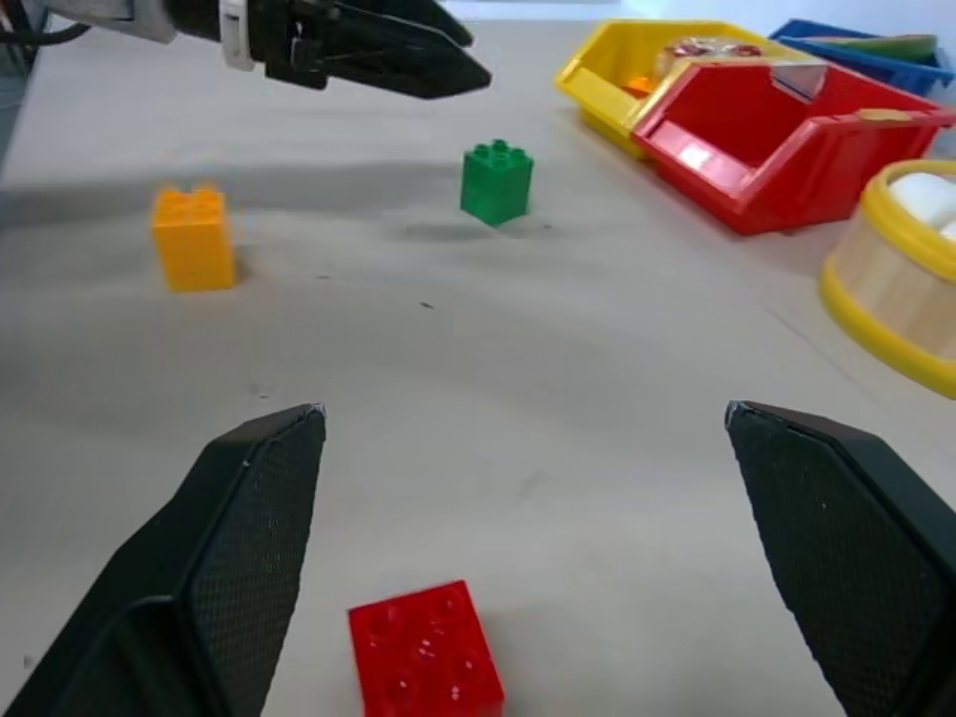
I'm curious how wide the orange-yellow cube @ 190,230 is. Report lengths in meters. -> 0.032 m.
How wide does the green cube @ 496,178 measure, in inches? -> 1.6 in.
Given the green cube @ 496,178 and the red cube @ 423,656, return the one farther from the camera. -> The green cube.
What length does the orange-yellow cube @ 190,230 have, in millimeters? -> 46 mm.
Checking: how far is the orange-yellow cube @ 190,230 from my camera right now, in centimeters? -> 26.5 cm.
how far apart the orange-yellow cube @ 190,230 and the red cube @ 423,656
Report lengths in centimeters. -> 21.4 cm.
